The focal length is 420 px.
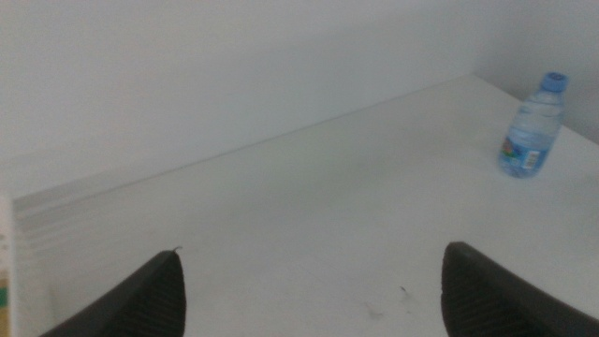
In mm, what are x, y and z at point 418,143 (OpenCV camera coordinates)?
(194, -45, 720)

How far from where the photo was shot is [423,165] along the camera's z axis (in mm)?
678

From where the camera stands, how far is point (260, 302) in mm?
501

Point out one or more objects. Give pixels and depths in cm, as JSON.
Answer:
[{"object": "bottle", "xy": [531, 126], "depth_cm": 59.4}]

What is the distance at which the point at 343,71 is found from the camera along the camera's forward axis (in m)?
0.727

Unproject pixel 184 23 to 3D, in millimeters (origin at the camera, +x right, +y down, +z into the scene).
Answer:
(-155, -190, 552)

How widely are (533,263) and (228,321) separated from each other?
0.380m

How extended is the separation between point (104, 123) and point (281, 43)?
0.276 m

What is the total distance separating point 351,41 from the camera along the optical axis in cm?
69.7

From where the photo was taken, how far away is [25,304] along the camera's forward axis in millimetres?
397

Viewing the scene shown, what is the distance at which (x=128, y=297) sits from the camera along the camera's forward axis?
3.48 inches

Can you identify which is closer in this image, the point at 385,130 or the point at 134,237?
the point at 134,237

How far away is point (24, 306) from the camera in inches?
15.58

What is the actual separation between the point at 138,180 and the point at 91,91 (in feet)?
0.550

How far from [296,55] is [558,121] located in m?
0.390

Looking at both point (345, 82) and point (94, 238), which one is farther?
point (345, 82)

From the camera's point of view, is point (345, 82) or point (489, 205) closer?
point (489, 205)

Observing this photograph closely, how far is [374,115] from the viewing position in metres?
0.786
